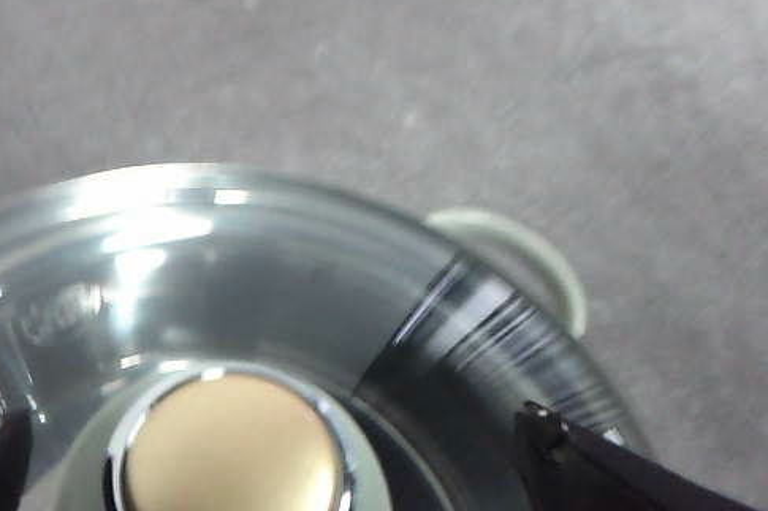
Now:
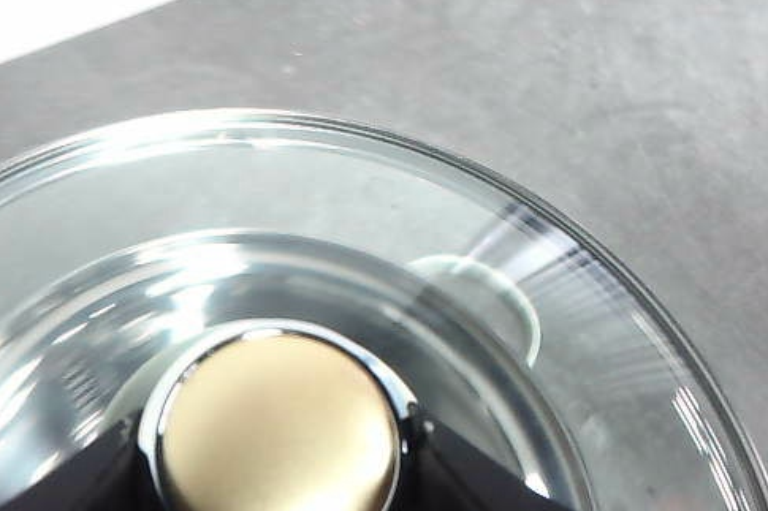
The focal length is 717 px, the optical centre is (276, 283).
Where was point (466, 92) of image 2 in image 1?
[452, 32]
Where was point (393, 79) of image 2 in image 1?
[371, 17]
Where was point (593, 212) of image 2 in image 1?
[595, 167]
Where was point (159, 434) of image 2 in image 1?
moved
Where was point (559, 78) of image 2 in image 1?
[553, 19]
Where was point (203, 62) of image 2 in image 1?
out of view
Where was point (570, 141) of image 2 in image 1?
[568, 88]
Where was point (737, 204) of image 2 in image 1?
[748, 160]
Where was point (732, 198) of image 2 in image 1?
[742, 153]
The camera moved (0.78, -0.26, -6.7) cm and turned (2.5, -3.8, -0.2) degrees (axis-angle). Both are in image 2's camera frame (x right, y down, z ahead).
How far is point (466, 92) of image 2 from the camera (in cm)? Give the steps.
Match in image 1: (452, 32)
Lens distortion: small
Corrected for the turn = (452, 32) rotated by (-2.5, 3.8, 0.2) degrees = (501, 63)
Shift in x = 501 - 466 = 35 px
Pixels from centre = 501 - 276 = 225 px
Depth = (focal length × move right - pixels from centre × move ahead) / shift = (717 × 0.78 - 225 × (-6.7)) / 35 = (559.26 - (-1507.5)) / 35 = 2066.76 / 35 = 59.1 cm
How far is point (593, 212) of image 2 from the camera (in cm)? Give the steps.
Match in image 1: (595, 167)
Lens distortion: small
Corrected for the turn = (595, 167) rotated by (-2.5, 3.8, 0.2) degrees = (652, 197)
Shift in x = 652 - 593 = 59 px
Pixels from centre = 652 - 276 = 376 px
Depth = (focal length × move right - pixels from centre × move ahead) / shift = (717 × 0.78 - 376 × (-6.7)) / 59 = (559.26 - (-2519.2)) / 59 = 3078.46 / 59 = 52.2 cm
